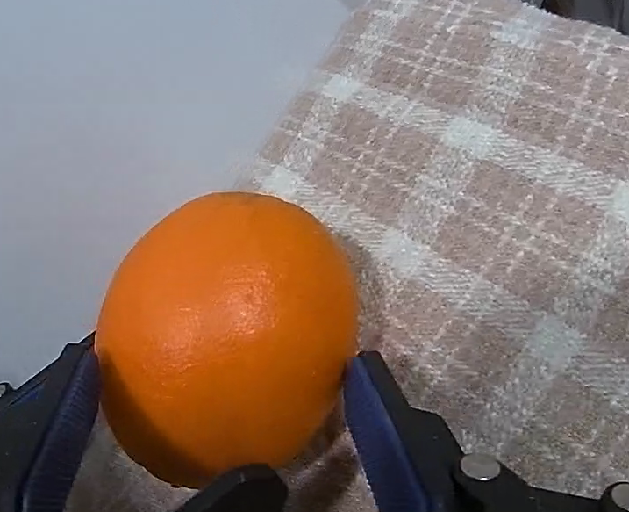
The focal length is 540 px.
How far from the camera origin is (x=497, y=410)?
107 mm

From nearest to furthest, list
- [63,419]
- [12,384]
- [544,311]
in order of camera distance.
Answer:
1. [63,419]
2. [544,311]
3. [12,384]

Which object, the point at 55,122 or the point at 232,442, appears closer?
the point at 232,442

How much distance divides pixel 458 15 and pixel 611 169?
6.7cm

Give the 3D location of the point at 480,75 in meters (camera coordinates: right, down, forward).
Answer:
(0.046, -0.047, 0.135)

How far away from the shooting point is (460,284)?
12.2cm

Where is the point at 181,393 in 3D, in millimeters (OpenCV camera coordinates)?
(-26, 27, 102)

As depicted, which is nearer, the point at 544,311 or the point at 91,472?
the point at 544,311

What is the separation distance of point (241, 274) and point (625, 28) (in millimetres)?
365

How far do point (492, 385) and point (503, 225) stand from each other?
0.036 meters

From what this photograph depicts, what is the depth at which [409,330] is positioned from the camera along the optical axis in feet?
0.411

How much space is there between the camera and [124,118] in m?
0.148

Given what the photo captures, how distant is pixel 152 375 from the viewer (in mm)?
103

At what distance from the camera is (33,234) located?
145mm

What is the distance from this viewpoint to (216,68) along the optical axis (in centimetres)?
16.0

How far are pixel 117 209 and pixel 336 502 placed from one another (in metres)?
0.108

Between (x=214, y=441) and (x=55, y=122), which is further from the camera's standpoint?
(x=55, y=122)

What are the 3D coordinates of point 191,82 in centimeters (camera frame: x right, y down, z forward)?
(-3.7, -5.3, 15.7)

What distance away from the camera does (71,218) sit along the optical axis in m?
0.151

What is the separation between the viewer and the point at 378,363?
0.113m

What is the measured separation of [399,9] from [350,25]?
18 millimetres

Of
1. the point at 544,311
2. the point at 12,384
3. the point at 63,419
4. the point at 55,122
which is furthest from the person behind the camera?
the point at 12,384

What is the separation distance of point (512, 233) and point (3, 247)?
13.8 cm
